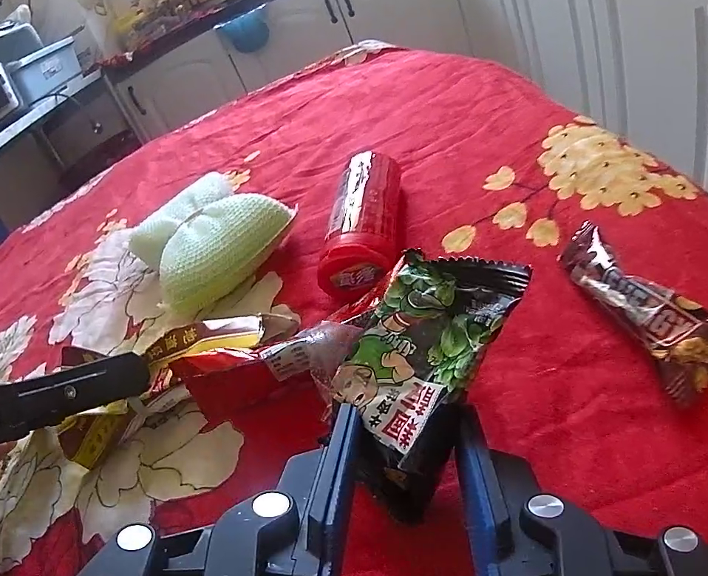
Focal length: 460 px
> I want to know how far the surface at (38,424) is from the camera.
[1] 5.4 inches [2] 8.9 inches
1
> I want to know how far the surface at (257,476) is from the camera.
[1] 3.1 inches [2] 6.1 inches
2
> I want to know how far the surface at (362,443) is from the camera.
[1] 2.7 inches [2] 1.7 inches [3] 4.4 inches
3
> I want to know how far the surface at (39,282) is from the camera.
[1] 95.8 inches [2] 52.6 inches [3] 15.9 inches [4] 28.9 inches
3
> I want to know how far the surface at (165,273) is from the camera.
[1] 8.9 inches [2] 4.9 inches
1
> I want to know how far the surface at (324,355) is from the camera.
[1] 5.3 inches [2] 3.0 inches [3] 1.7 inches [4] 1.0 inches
1
